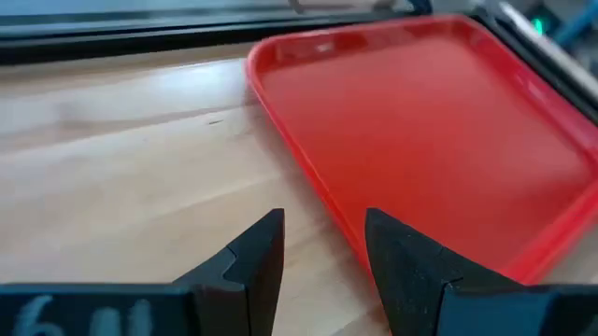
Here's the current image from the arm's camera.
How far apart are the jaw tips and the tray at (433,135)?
roughly 30.2 cm
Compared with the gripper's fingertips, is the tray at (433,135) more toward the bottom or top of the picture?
top
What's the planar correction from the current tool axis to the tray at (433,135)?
14.8 cm to the right, then 3.0 cm down
